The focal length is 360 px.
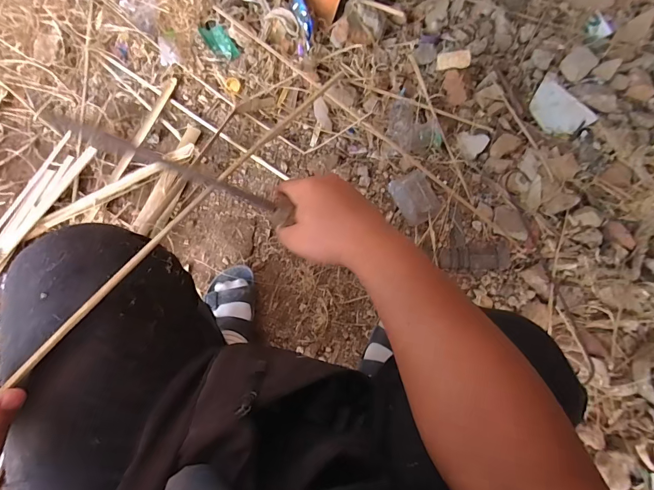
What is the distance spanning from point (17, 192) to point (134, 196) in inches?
11.25

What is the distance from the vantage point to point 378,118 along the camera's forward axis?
3.007 feet

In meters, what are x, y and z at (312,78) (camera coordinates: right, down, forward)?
(-0.037, -0.422, 0.915)

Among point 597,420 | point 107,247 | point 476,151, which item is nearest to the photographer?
point 107,247

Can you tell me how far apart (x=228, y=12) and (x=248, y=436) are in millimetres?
1012

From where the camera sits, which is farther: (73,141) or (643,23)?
(643,23)

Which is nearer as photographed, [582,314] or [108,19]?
[582,314]

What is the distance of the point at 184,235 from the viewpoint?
81.7 cm

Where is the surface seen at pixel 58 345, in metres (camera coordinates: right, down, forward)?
(-0.237, 0.088, 0.318)

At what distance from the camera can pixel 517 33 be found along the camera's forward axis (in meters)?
0.997

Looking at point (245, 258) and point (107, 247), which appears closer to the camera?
point (107, 247)

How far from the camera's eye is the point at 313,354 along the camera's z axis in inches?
29.39

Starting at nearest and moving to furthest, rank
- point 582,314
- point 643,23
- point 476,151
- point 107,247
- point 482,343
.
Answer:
point 482,343
point 107,247
point 582,314
point 476,151
point 643,23

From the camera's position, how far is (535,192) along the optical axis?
2.821ft

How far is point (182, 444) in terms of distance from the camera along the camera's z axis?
0.255 m

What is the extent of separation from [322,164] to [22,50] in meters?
0.804

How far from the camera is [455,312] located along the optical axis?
10.71 inches

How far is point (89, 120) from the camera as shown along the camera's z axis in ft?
2.944

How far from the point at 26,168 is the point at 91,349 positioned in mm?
815

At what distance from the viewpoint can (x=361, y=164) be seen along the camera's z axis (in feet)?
2.903

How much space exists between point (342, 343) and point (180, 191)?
506mm

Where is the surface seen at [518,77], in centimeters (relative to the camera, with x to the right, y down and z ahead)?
(52.0, -45.6, 98.1)

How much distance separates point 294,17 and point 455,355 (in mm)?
969
